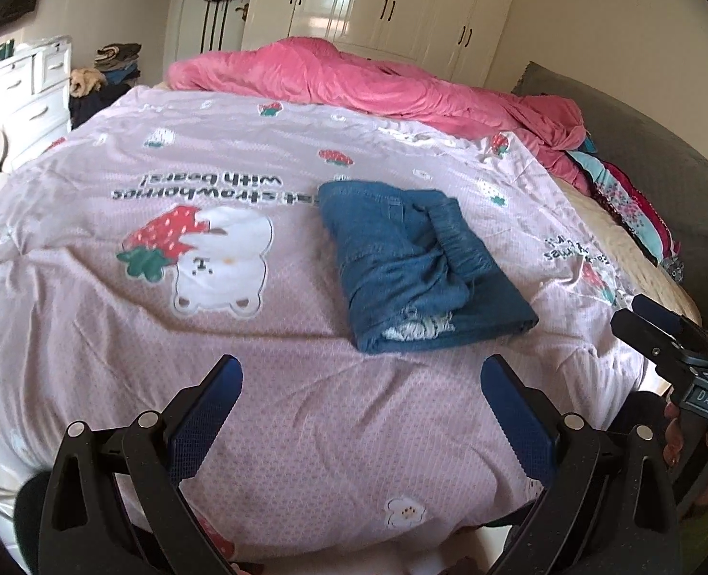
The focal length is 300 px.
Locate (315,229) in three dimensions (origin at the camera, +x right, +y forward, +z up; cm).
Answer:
(-4.0, 29.9, 6.0)

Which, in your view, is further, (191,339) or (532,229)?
(532,229)

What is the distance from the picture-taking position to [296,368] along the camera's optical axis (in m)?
0.19

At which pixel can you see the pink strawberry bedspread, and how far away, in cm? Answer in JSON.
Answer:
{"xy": [119, 308], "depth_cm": 16.8}

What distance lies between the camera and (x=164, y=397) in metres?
0.15

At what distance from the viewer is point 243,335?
0.627 ft

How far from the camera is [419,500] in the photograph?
0.15 metres

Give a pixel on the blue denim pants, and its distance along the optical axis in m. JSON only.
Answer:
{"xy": [415, 265], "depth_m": 0.212}

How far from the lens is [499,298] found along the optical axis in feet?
0.83

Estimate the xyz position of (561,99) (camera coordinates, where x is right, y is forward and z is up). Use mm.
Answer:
(1027, 967, 922)

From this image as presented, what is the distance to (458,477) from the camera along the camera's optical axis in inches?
6.26

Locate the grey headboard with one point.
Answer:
[671, 164]

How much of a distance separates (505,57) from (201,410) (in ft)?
10.81

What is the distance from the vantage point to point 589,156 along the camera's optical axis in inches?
35.23

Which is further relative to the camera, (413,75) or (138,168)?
(413,75)

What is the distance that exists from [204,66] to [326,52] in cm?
86.9

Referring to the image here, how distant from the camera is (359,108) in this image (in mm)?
734

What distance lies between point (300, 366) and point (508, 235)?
372mm

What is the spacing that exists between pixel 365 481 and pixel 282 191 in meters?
0.31
